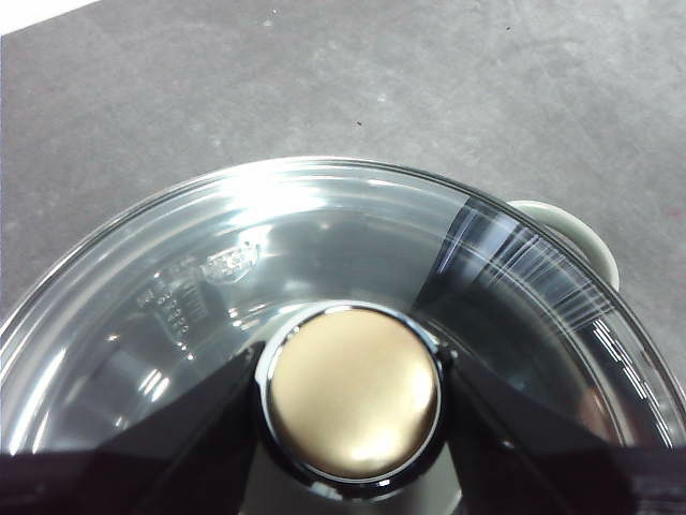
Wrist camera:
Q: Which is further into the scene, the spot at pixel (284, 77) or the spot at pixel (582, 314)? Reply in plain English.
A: The spot at pixel (284, 77) is deeper.
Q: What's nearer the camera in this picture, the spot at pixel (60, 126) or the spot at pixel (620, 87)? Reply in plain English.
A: The spot at pixel (60, 126), I think.
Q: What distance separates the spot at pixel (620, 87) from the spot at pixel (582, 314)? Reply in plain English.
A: Around 40.6 centimetres, point to point.
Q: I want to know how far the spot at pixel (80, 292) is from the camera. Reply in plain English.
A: It's about 17.4 centimetres away.
